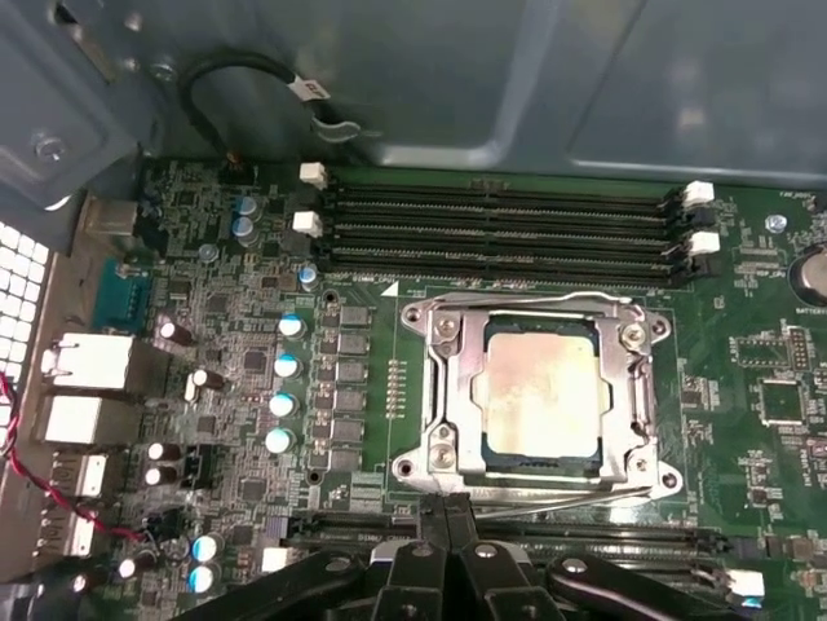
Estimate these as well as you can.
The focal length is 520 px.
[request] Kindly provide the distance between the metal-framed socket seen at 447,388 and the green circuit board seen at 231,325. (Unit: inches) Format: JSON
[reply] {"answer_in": 3.3}
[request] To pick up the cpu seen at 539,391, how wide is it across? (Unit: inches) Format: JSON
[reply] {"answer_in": 1.9}
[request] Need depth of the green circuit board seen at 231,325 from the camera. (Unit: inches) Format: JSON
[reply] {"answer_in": 7.6}
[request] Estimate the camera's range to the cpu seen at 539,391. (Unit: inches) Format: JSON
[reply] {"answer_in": 7.1}
